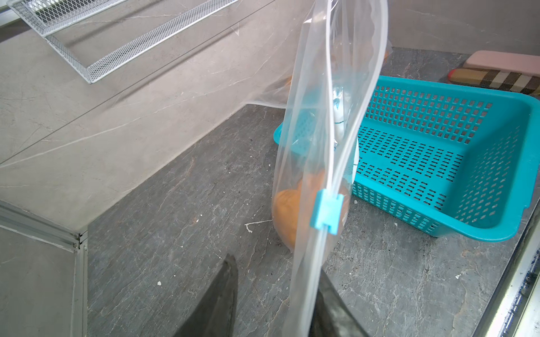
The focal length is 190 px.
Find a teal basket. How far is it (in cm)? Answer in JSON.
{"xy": [449, 141], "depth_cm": 38.0}
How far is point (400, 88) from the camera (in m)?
0.39
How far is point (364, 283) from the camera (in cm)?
29.1
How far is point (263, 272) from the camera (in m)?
0.34
